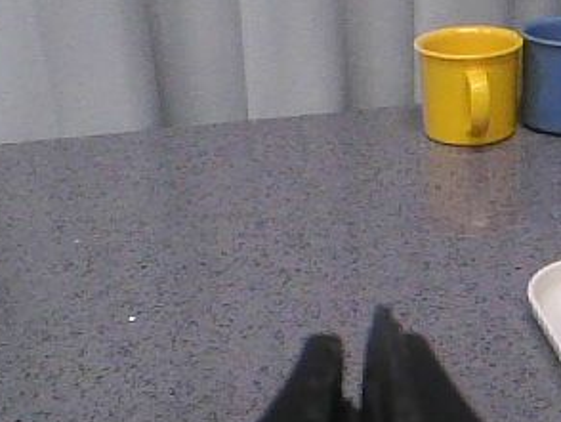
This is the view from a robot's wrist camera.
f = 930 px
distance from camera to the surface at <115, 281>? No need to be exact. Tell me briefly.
The range from the camera to the surface at <115, 281> is 52 cm.
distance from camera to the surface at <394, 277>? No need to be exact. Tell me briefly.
The range from the camera to the surface at <394, 277> is 49 cm.
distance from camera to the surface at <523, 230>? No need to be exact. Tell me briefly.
The range from the camera to the surface at <523, 230> is 53 cm.
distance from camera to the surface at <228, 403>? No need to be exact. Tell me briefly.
The range from the camera to the surface at <228, 403> is 41 cm.
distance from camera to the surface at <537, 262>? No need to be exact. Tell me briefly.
The range from the camera to the surface at <537, 262> is 49 cm.
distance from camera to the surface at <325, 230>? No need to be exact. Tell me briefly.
The range from the camera to the surface at <325, 230> is 55 cm.
